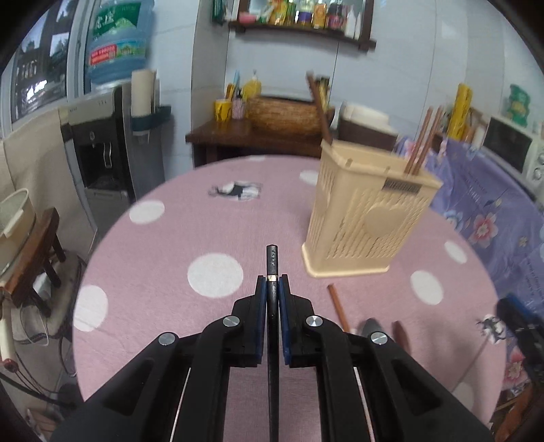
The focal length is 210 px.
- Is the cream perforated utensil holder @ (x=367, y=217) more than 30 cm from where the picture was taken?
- no
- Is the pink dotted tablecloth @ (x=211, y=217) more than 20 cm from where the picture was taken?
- yes
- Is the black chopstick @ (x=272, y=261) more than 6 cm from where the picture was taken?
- yes
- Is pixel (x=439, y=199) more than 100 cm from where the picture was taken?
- no
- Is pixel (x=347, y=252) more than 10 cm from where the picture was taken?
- yes
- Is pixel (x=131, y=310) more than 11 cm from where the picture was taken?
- yes
